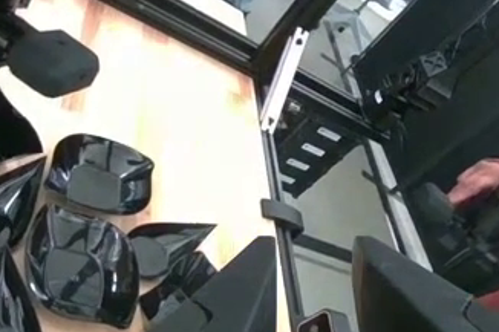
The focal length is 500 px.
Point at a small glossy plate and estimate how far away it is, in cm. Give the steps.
Position in the image: (101, 172)
Opposite edges: (52, 161), (150, 187)
Span in the image = sqrt((150 - 52)^2 + (187 - 161)^2) = 101 px
True span: about 8.5 cm
Distance from the camera = focal length * true span / span in the image = 500 * 8.5 / 101 = 42.1 cm
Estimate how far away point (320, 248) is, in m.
2.048
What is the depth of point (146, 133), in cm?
53.0
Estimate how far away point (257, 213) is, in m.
0.565
